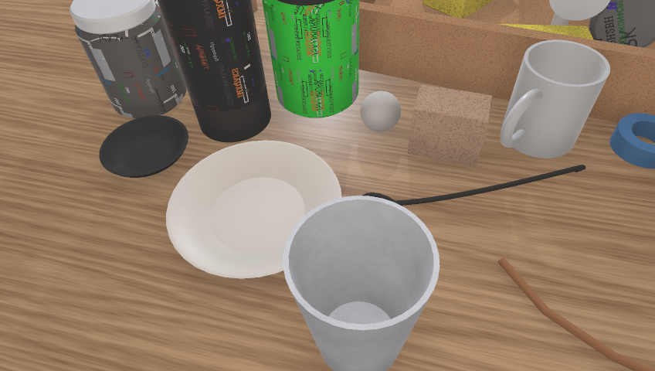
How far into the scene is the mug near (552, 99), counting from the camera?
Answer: The camera is 15.2 inches from the mug near (552, 99).
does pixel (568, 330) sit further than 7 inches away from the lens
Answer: yes
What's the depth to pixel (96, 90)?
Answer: Looks like 21.0 inches.
